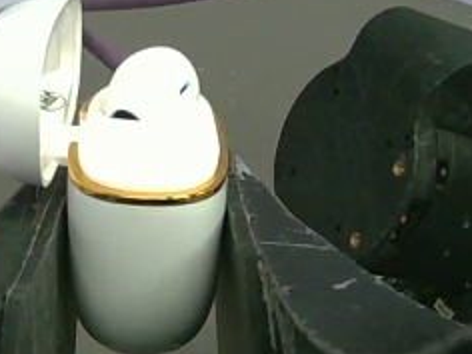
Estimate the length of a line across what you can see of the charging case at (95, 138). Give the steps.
True size ≈ 5.6 cm
Endpoints: (10, 8), (209, 311)
Apparent size = √((209 - 10)² + (311 - 8)²) = 363 px
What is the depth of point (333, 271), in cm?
8.9
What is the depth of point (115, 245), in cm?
10.6
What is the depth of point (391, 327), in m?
0.072
